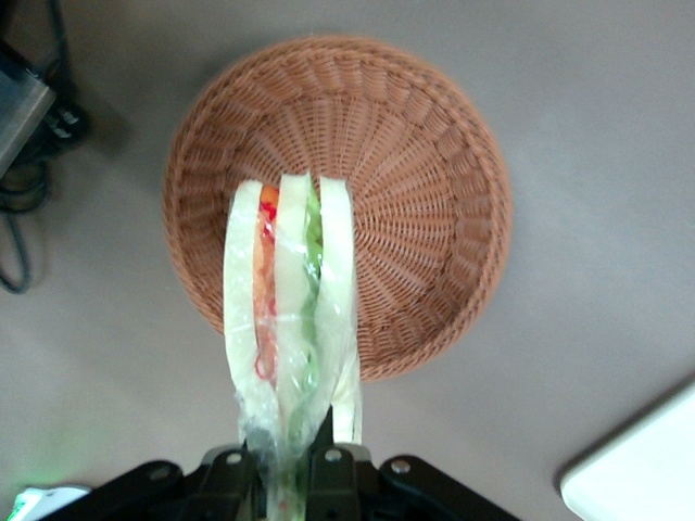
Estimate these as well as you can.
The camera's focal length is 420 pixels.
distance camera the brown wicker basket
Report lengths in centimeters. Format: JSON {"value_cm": 36.6}
